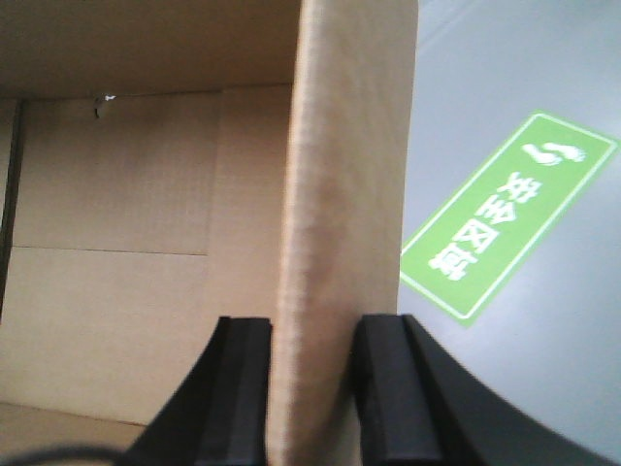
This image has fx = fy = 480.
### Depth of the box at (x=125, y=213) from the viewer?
Measured from the camera, the box at (x=125, y=213) is 38.8 cm away.

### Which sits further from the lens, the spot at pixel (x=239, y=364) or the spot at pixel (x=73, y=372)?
Out of the spot at pixel (x=73, y=372) and the spot at pixel (x=239, y=364), the one further from the camera is the spot at pixel (x=73, y=372).

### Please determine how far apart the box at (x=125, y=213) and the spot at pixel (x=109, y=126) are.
Going straight from the box at (x=125, y=213) to the spot at pixel (x=109, y=126) covers 7.8 cm.

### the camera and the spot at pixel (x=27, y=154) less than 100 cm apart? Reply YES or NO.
YES.

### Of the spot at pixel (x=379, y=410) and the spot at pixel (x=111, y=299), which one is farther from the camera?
Seen from the camera, of the spot at pixel (x=111, y=299) and the spot at pixel (x=379, y=410) the further one is the spot at pixel (x=111, y=299).

